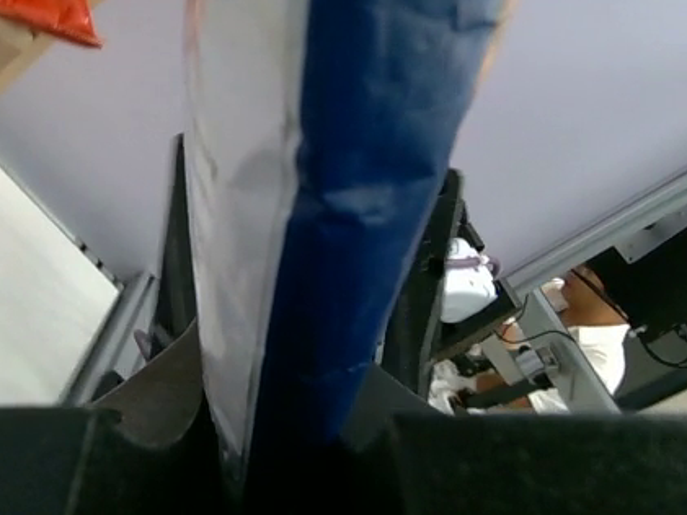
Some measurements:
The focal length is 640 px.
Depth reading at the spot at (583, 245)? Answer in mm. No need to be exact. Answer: I'd estimate 847 mm.
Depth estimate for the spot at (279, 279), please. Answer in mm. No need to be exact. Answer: About 59 mm from the camera.
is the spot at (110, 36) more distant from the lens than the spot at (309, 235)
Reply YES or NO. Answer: YES.
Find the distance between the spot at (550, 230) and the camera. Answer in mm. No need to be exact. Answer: Roughly 849 mm from the viewpoint.
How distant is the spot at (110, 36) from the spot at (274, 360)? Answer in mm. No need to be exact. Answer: Around 731 mm.
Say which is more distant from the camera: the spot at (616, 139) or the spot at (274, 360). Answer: That's the spot at (616, 139).
